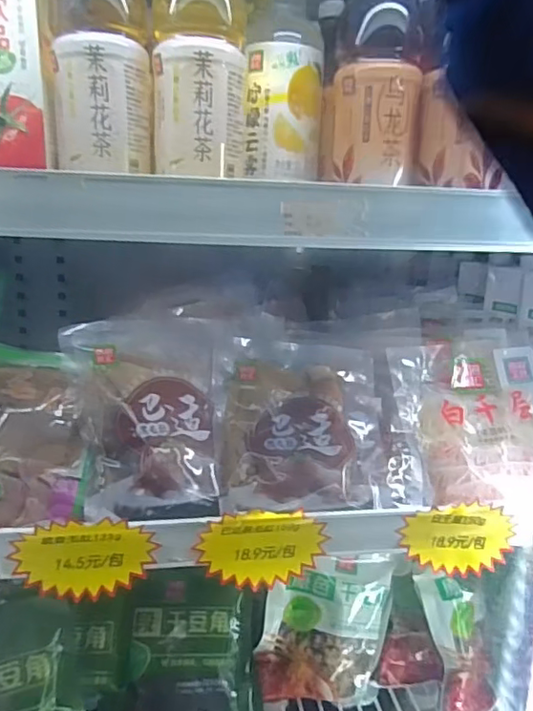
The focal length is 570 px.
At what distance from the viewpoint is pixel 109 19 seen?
471 millimetres

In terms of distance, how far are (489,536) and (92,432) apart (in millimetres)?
322

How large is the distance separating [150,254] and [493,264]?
46.2 cm

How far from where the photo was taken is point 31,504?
16.33 inches

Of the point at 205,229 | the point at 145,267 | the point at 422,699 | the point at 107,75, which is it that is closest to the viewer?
the point at 205,229

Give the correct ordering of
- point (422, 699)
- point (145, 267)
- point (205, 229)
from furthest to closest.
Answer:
point (145, 267) → point (422, 699) → point (205, 229)

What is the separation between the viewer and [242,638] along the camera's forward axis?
0.56 meters

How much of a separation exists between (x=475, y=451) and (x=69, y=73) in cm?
45.4

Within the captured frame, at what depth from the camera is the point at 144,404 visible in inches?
17.75

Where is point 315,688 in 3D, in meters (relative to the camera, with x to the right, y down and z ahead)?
(0.050, 0.335, 0.572)

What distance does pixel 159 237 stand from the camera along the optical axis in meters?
0.37

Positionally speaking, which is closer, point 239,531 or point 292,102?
point 239,531

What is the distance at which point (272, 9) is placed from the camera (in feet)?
1.92

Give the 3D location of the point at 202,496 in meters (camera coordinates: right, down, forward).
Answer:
(-0.049, 0.109, 0.441)

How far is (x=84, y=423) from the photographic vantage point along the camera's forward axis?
0.46 meters

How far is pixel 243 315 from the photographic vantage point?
22.13 inches

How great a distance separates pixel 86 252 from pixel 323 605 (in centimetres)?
56.0

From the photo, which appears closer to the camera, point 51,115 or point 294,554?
point 294,554

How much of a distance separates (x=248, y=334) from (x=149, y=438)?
159 mm

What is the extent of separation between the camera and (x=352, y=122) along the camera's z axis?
1.689ft

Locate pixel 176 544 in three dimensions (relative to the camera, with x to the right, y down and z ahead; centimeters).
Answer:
(-6.4, 13.5, 41.1)

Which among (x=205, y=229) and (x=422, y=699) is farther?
(x=422, y=699)

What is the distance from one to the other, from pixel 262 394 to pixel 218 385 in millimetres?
39
